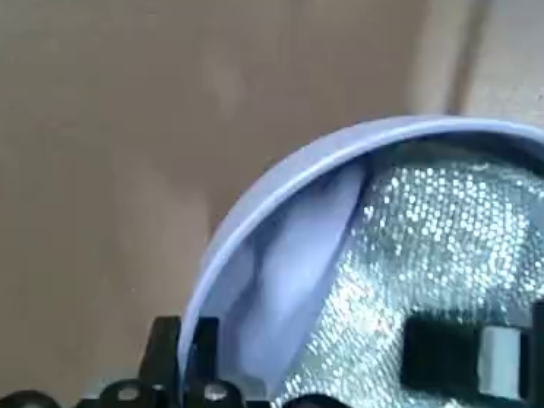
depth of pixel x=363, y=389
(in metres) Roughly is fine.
Roughly 0.17 metres from the viewpoint.

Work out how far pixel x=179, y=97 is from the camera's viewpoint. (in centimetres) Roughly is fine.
I'd estimate 18 centimetres.

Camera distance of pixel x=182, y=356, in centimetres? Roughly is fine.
13 centimetres or so.

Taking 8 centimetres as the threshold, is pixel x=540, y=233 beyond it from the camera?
yes

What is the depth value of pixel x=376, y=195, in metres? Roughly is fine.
The depth is 0.16 metres.

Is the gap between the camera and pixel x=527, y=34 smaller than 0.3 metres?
yes

